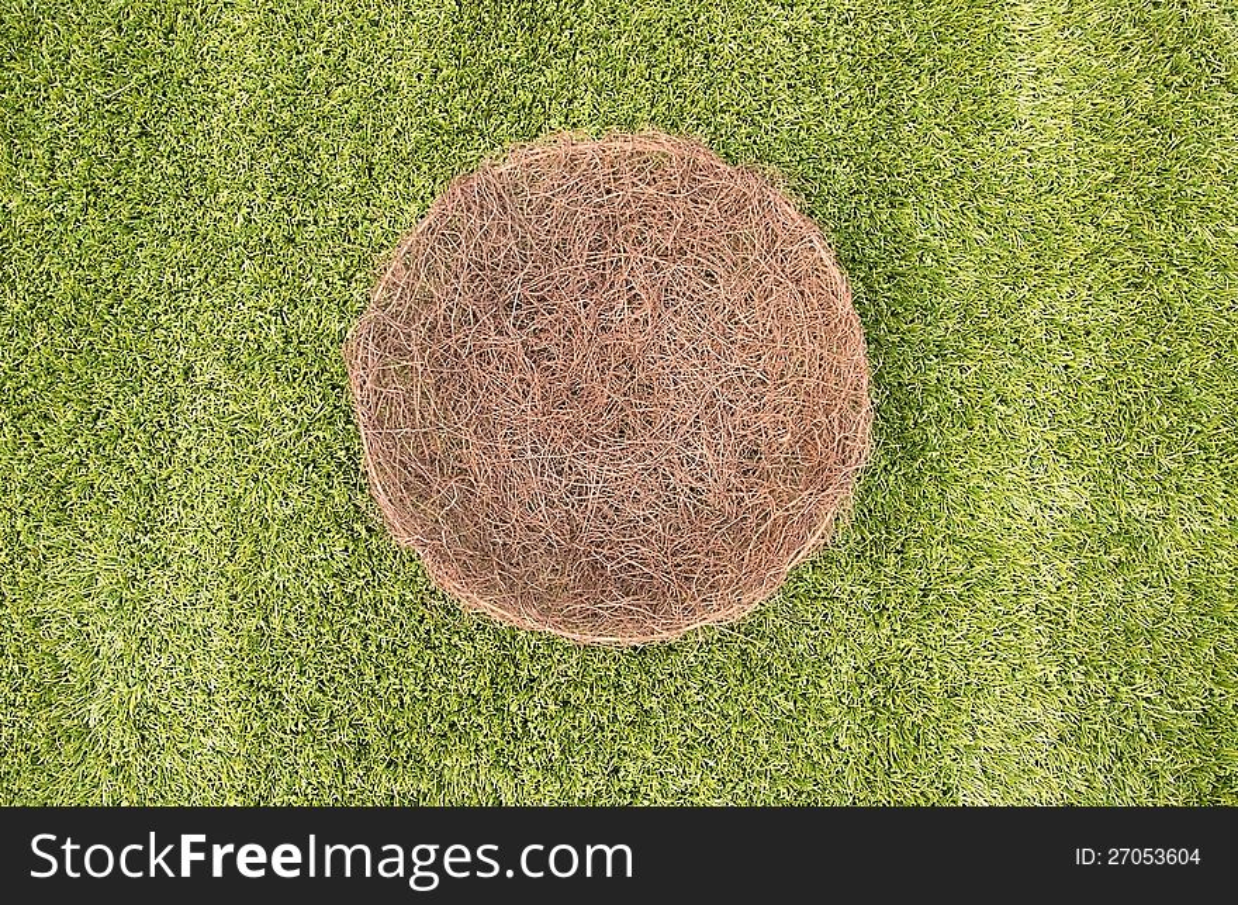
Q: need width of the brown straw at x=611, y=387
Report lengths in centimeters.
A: Roughly 35 cm.
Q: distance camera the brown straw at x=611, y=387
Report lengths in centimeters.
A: Around 66 cm.
